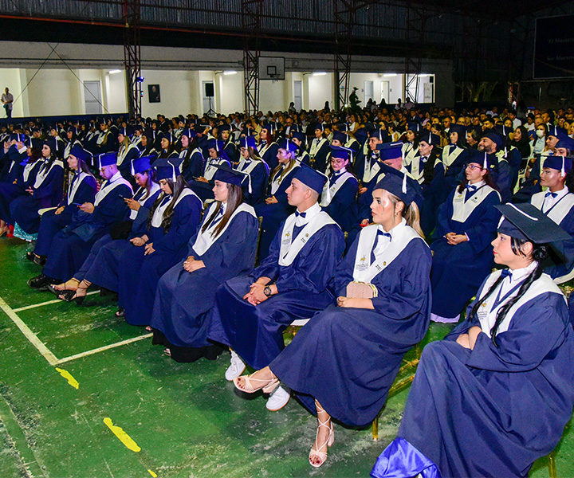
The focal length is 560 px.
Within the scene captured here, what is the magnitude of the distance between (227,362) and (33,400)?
4.82ft

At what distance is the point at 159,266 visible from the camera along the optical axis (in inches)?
204

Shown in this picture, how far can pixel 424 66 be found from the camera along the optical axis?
1203 inches

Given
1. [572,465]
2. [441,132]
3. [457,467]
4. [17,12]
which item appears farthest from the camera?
[17,12]

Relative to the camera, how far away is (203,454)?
11.1 feet

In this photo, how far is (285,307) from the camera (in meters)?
3.80

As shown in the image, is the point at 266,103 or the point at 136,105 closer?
the point at 136,105

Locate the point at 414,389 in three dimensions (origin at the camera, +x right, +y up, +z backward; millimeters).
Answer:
(624, -742, -2768)

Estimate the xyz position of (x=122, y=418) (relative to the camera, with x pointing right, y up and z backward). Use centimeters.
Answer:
(-111, -121, -380)

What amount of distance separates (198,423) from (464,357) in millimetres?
1850

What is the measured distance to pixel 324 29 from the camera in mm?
26750

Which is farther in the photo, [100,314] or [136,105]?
[136,105]

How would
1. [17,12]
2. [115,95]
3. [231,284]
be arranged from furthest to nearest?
1. [115,95]
2. [17,12]
3. [231,284]

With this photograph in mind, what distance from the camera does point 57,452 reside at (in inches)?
135

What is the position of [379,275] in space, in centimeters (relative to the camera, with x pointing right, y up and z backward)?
(57, -23, -351)

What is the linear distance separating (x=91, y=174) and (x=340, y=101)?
927 inches

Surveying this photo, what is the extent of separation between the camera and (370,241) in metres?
3.68

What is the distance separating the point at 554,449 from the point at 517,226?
1216 mm

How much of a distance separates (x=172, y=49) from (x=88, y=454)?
838 inches

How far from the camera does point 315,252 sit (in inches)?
154

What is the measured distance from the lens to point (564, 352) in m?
2.62

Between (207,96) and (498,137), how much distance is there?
802 inches

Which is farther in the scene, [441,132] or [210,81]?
[210,81]
